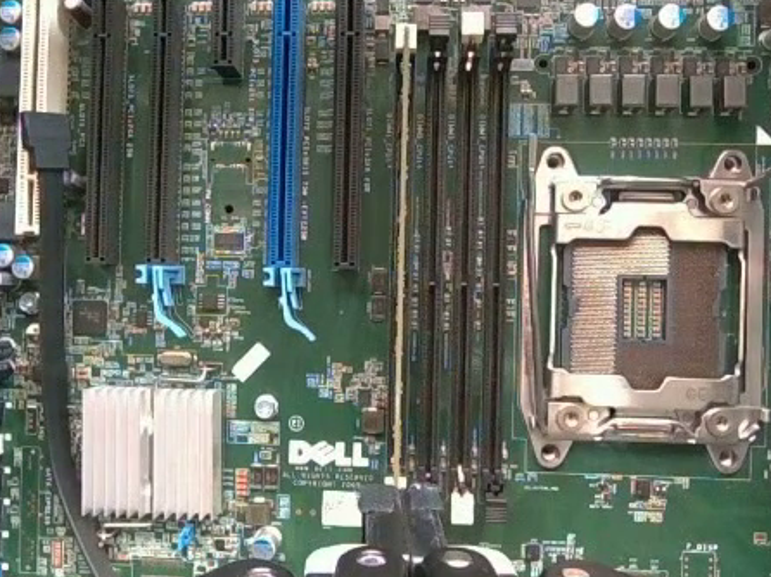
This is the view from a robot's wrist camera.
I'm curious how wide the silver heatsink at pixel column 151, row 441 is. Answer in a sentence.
My estimate is 45 millimeters.
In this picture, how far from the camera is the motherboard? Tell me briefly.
Somewhere near 221 millimeters.
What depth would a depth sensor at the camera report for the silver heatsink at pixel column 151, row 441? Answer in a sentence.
I'd estimate 220 millimeters.
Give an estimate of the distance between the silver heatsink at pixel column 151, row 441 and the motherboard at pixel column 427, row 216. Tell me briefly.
Best guess: 115 millimeters.
